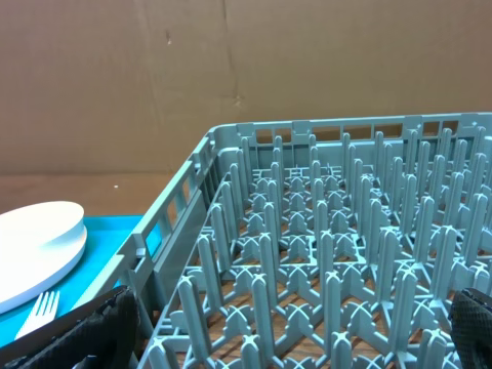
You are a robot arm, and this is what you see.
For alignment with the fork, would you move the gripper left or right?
left
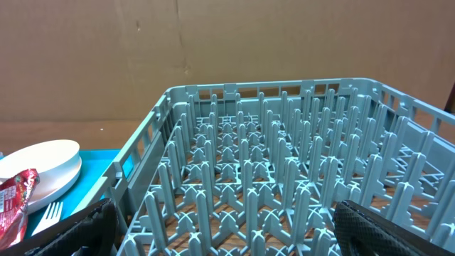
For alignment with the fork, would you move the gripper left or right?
left
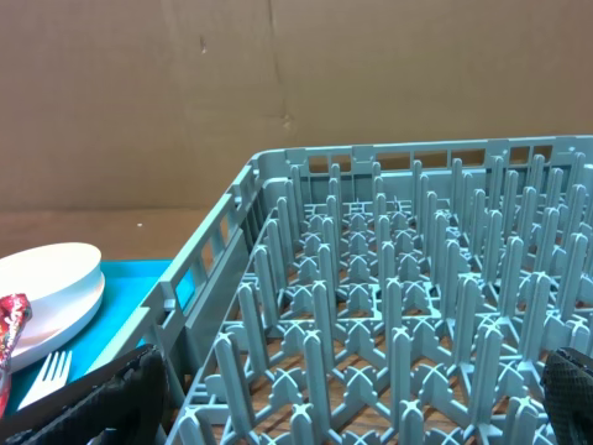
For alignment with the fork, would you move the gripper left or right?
left
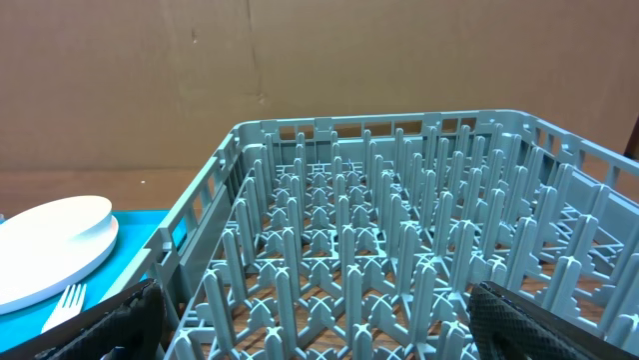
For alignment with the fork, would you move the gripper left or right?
left
